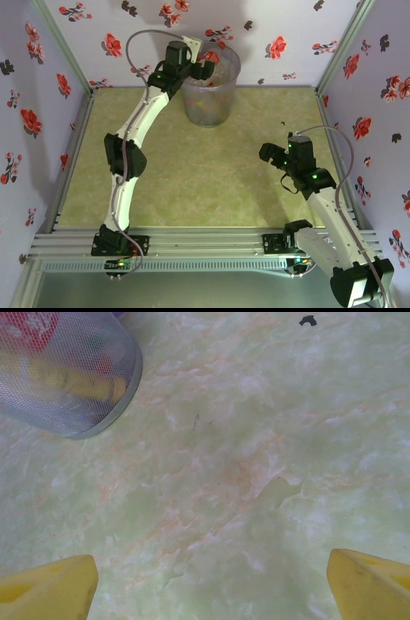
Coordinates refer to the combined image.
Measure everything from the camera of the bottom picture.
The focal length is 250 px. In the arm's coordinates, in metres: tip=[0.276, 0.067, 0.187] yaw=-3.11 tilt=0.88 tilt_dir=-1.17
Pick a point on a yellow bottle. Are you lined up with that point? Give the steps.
Yellow bottle: at (77, 385)
Going straight down, the gripper lands at: (285, 562)
Error right in the image ≈ -0.220 m
Error up in the image ≈ 0.220 m
Image right, in the arm's axes = (cos(yaw), sin(yaw)) = (cos(-3.11), sin(-3.11)) = (-1.000, -0.032)
Image up, in the arm's axes = (-sin(yaw), cos(yaw)) = (0.032, -1.000)
Move = error right × image right + error up × image up = -0.220 × (-1.000, -0.032) + 0.220 × (0.032, -1.000) = (0.227, -0.213) m
New position = tip + move = (0.276, 0.067) + (0.227, -0.213) = (0.503, -0.146) m
Distance to move = √(0.227² + (-0.213)²) = 0.311 m
Lined up (within 0.02 m)? 0.311 ≥ 0.02, so no
